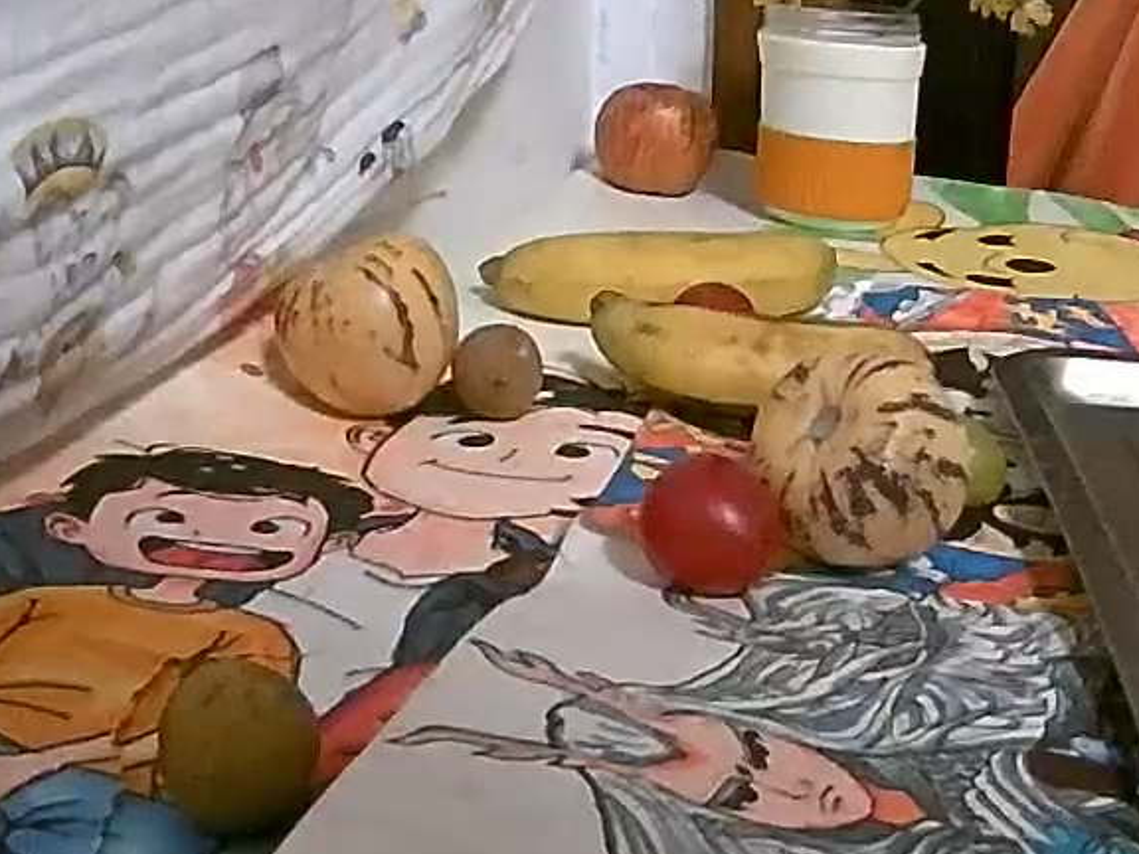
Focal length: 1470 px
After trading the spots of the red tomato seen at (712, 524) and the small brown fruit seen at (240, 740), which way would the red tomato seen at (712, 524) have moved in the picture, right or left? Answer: left
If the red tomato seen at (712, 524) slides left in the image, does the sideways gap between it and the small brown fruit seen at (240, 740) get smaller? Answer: yes
